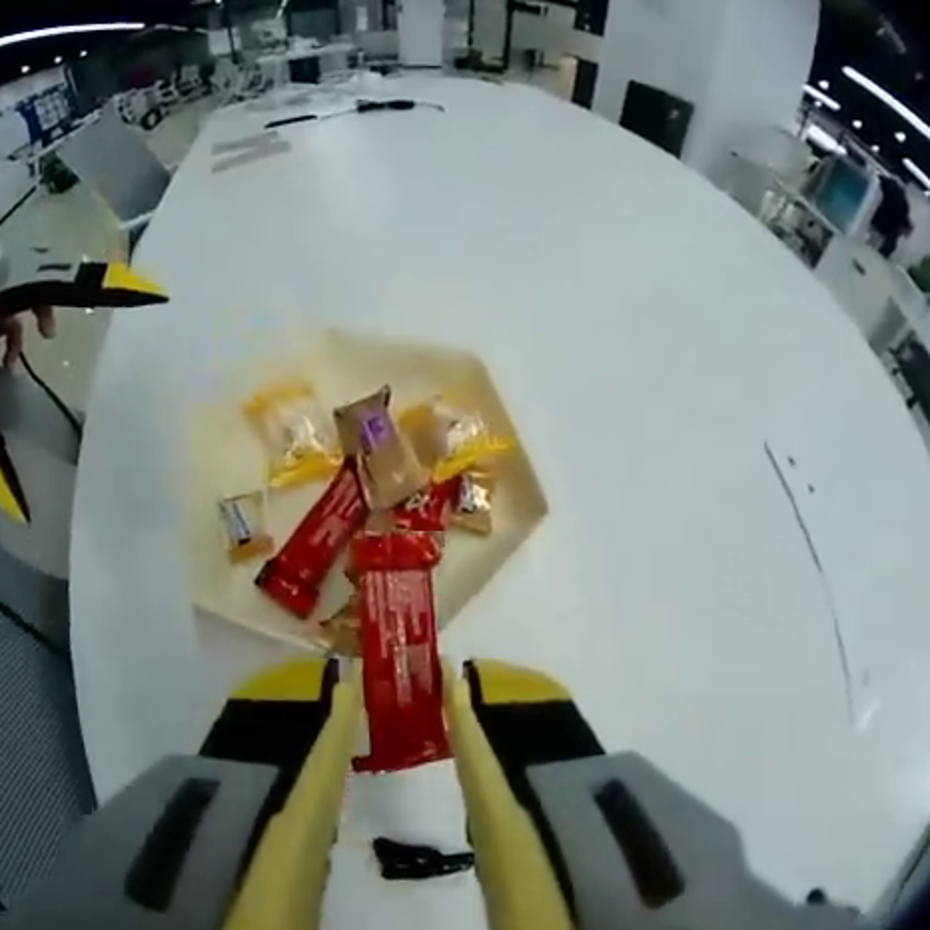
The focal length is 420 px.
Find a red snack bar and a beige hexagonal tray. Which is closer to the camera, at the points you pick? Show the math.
Red snack bar: at (290, 577), depth ≈ 21.4 cm
Beige hexagonal tray: at (344, 366), depth ≈ 28.8 cm
Depths: 21.4 < 28.8
Closer to the camera: red snack bar
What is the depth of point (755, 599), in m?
0.215
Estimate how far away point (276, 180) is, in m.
0.491
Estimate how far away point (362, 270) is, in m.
0.363
